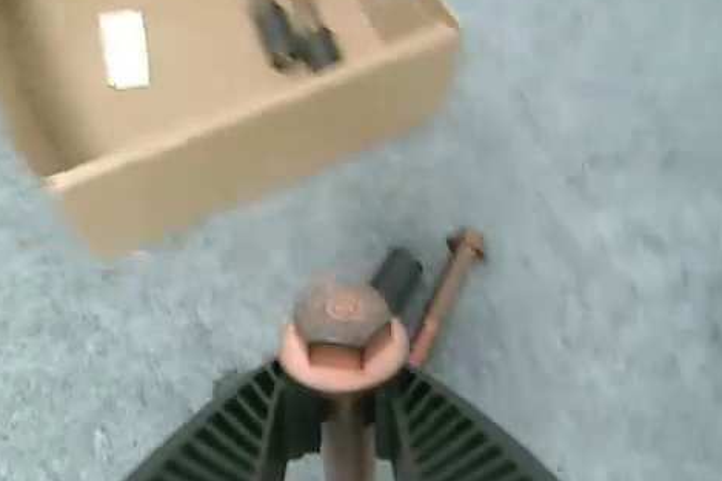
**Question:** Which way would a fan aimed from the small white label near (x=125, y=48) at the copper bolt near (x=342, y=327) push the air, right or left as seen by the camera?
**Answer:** right

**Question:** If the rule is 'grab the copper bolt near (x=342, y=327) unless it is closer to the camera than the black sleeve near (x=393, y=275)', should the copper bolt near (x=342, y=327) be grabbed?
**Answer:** no

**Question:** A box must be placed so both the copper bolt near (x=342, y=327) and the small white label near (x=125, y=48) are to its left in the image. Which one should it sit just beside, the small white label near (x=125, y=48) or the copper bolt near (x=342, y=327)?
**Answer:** the copper bolt

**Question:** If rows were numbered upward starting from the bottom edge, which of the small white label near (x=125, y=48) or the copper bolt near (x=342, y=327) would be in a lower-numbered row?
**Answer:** the copper bolt

